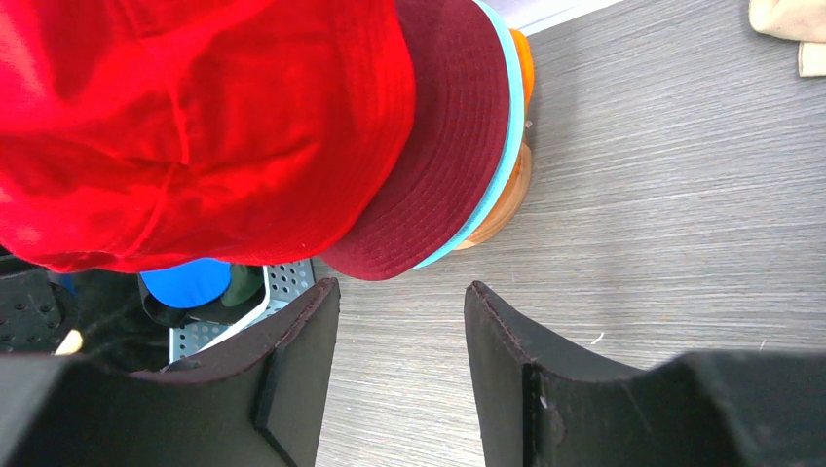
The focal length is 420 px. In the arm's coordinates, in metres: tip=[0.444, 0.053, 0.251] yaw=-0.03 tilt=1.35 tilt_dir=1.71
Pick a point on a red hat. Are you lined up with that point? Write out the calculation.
Red hat: pixel (207, 116)
Going straight down, the gripper lands at: (586, 361)
Error right in the picture: about -0.038 m
Error up in the picture: about 0.055 m
Picture right, in the arm's axes = (cos(yaw), sin(yaw)) = (cos(-0.03), sin(-0.03)) = (1.000, -0.030)
Picture up, in the arm's axes = (-sin(yaw), cos(yaw)) = (0.030, 1.000)
Move = error right * picture right + error up * picture up = -0.038 * (1.000, -0.030) + 0.055 * (0.030, 1.000) = (-0.036, 0.056) m
New position = tip + move = (0.444, 0.053) + (-0.036, 0.056) = (0.408, 0.109) m
Distance to move = sqrt((-0.036)^2 + 0.056^2) = 0.067 m
Lined up (within 0.02 m)? 0.067 >= 0.02, so no
